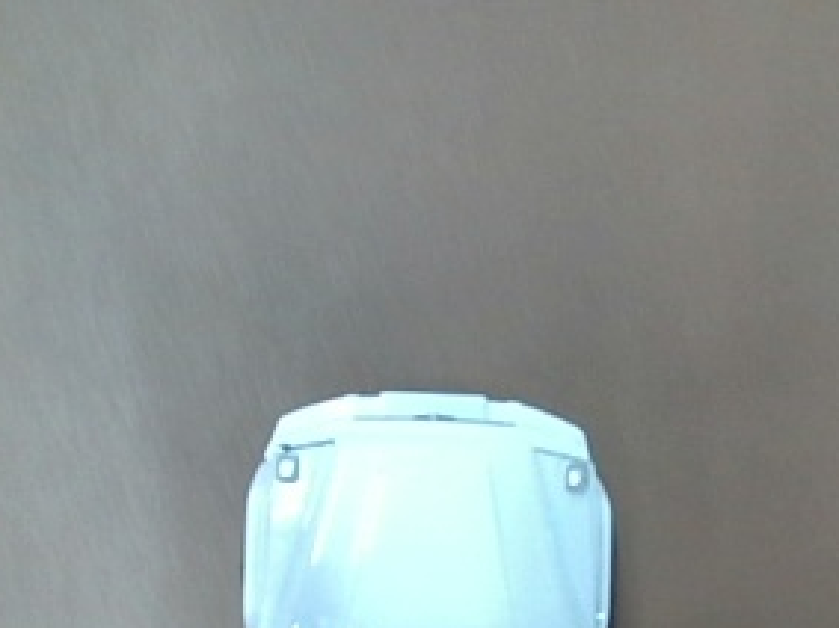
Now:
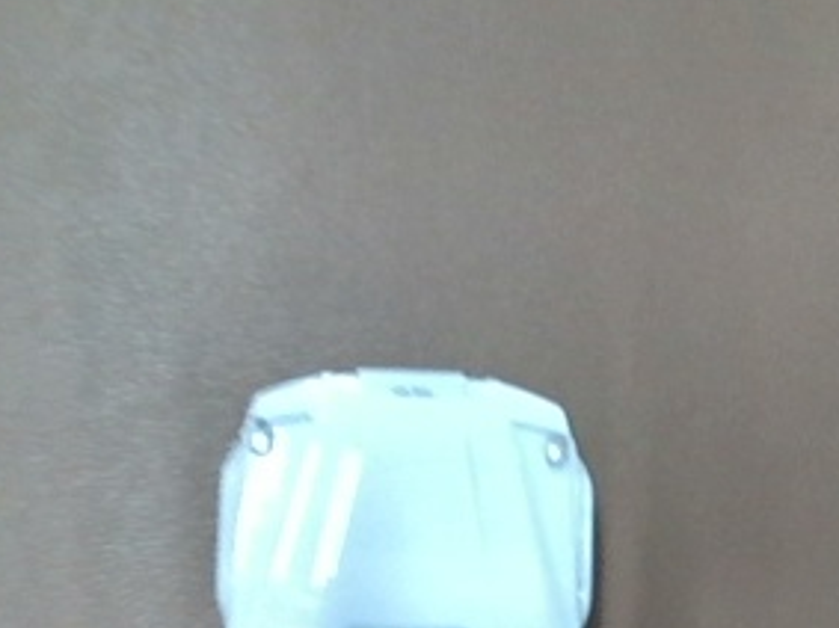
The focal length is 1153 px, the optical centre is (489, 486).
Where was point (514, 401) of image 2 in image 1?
moved
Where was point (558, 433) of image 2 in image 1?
moved
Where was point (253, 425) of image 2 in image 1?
moved
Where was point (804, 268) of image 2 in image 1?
out of view
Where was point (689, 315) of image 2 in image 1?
out of view
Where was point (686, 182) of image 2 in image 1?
out of view
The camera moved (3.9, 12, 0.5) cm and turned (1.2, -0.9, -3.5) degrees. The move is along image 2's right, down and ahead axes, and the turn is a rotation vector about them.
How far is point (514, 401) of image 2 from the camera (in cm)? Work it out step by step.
Same point in image 1: it moved, so can't triangulate
Depth by eye ≈ 15.4 cm
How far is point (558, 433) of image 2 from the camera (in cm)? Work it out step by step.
Same point in image 1: it moved, so can't triangulate
Depth by eye ≈ 15.7 cm
